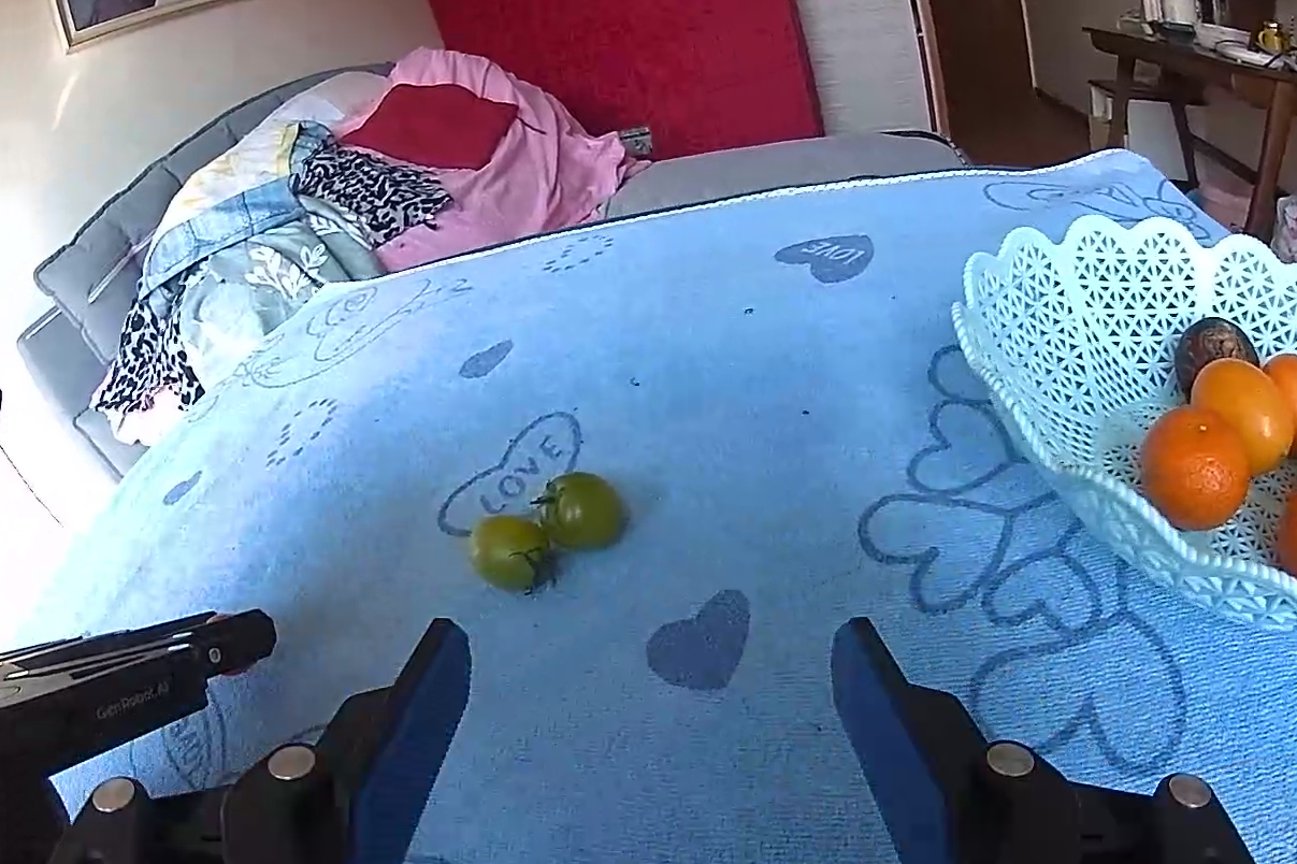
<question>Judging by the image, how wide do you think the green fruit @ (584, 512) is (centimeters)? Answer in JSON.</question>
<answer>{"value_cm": 3}</answer>
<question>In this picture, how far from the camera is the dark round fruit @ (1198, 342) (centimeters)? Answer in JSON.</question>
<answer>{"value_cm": 18}</answer>
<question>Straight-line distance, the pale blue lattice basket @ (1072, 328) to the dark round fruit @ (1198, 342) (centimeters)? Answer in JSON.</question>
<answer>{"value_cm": 6}</answer>
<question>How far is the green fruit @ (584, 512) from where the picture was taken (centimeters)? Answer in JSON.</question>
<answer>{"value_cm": 22}</answer>
